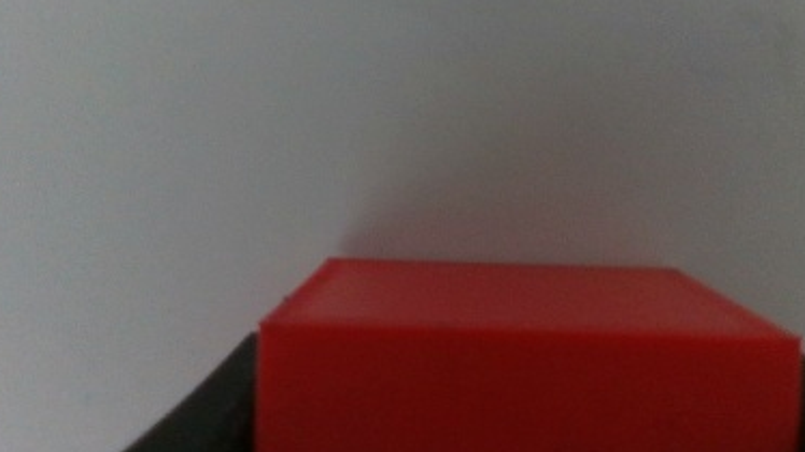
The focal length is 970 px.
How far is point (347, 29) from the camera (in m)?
0.131
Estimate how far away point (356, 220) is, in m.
0.132
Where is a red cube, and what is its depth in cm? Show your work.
Location: (509, 405)
Edge pixels: (257, 403), (799, 403)
Size in pixels = 799 - 257 = 542 px
Actual size ≈ 5.2 cm
Depth = focal length * actual size / size in pixels = 970 * 5.2 / 542 = 9.3 cm
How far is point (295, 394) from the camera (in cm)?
8.9
